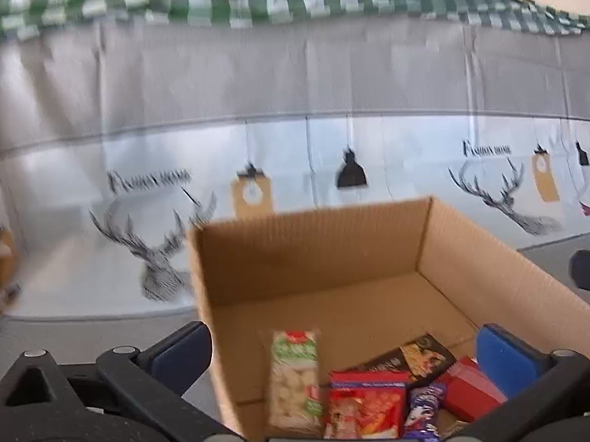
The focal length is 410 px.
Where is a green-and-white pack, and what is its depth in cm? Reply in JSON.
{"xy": [294, 377], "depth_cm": 31.0}
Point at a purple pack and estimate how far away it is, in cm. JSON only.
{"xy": [425, 410], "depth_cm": 27.7}
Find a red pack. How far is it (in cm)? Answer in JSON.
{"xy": [367, 402], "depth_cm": 29.7}
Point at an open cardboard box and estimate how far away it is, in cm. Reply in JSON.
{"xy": [502, 268], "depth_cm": 38.2}
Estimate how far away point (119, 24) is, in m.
0.46
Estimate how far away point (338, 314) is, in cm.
42.8
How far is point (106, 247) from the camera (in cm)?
52.0
